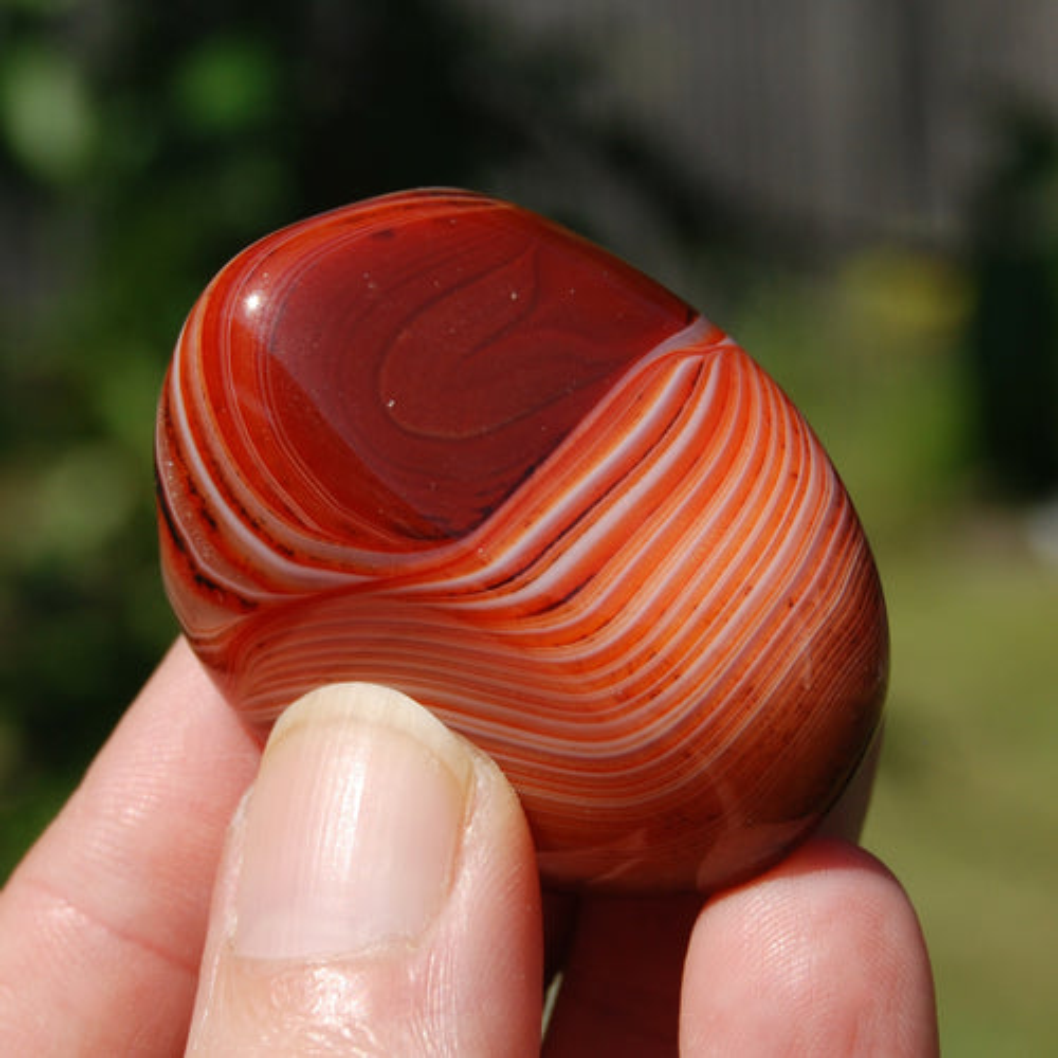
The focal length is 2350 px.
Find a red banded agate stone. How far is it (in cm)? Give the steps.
Location: (525, 527)
Opposite edges: (202, 299), (849, 769)
Size in pixels = √((849 − 202)² + (769 − 299)²) = 800 px
Actual size ≈ 5.0 cm
Depth = focal length × actual size ÷ size in pixels = 2350 × 5.0 ÷ 800 = 14.7 cm
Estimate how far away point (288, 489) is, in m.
0.146
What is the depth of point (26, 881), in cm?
18.1
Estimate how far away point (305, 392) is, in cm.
14.5
